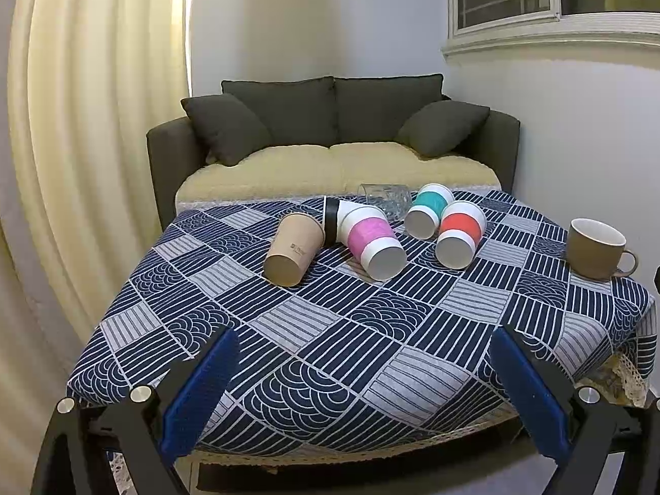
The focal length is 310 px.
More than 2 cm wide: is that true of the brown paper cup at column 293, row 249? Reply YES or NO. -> YES
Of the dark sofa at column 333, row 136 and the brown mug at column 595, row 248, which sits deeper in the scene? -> dark sofa
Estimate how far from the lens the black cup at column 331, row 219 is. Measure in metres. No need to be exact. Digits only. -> 0.45
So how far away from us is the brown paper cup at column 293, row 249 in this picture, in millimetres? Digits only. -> 373
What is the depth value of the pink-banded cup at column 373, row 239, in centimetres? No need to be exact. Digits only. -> 39
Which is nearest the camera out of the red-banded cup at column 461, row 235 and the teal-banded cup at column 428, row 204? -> red-banded cup
